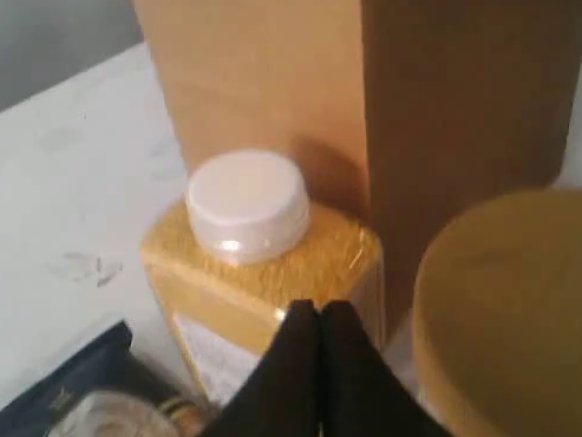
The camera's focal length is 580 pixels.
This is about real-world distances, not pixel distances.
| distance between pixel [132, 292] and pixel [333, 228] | 7.2 inches. |
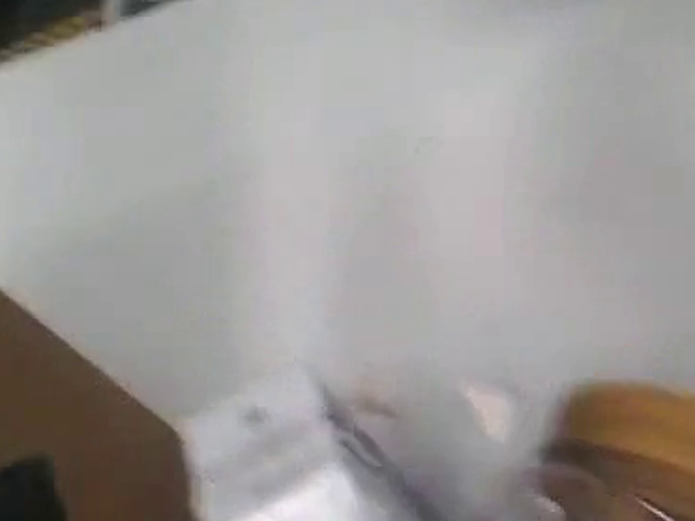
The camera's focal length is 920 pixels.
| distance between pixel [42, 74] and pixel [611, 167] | 14.6 inches. |
